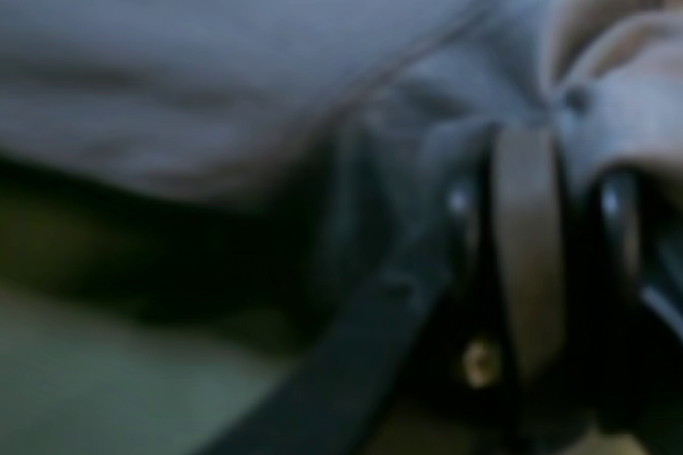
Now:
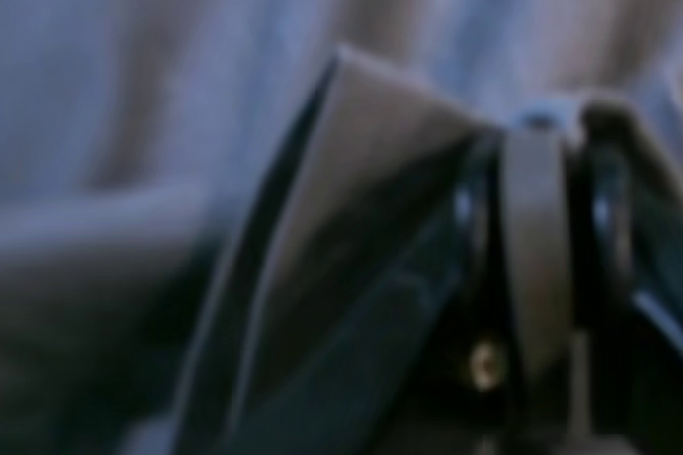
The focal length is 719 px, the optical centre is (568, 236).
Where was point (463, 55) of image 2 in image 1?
out of view
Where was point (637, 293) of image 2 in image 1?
on the gripper
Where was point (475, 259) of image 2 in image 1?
on the gripper
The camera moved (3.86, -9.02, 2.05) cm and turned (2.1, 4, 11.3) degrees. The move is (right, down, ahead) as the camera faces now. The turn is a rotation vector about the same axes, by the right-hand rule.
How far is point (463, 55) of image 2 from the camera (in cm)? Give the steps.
Same point in image 1: out of view, so can't triangulate
Estimated depth ~ 21.7 cm
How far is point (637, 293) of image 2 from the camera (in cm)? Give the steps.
Same point in image 1: it moves with the camera, so can't triangulate
Estimated depth ~ 9.0 cm
